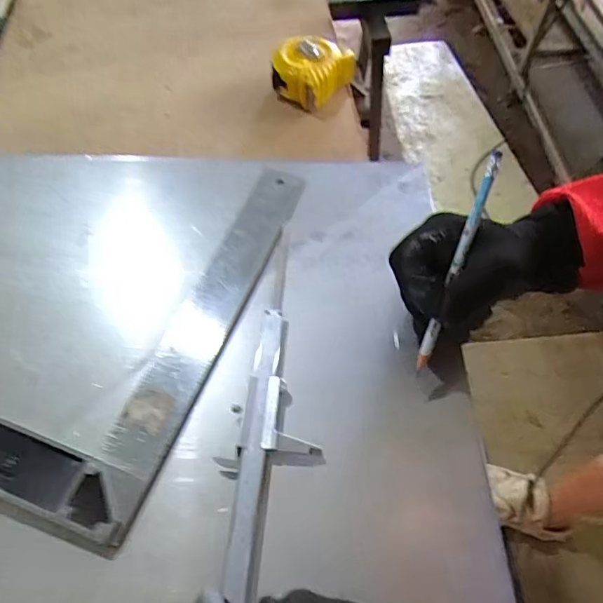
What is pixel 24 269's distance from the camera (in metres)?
0.435

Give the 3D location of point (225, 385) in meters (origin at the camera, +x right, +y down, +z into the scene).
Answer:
(-0.057, 0.063, 0.371)

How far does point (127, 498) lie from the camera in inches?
13.19

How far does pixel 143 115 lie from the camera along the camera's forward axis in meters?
0.566

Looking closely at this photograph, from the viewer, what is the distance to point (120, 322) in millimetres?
411

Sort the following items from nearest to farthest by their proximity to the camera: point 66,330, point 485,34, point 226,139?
point 66,330 < point 226,139 < point 485,34

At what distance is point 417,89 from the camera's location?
6.276 feet

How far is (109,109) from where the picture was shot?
56.5cm

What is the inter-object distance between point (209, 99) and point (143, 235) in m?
0.188

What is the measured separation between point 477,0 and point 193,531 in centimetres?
244.2

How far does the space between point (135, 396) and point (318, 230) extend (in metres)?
0.214

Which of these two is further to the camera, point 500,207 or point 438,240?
point 500,207

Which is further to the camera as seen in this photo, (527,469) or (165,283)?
(527,469)

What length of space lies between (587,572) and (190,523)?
1.037 metres

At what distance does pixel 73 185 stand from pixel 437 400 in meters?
0.383

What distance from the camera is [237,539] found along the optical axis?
1.032 ft

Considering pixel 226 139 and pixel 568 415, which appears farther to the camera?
pixel 568 415

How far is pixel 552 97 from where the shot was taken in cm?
154.6

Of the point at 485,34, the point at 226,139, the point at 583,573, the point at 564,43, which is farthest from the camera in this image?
the point at 485,34

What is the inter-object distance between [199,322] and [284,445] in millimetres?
126

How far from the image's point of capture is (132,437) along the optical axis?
355 mm

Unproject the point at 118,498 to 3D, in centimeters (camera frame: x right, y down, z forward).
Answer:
(-12.3, 13.2, 33.4)

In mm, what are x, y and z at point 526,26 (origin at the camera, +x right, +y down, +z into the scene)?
(892, -1090, 1978)
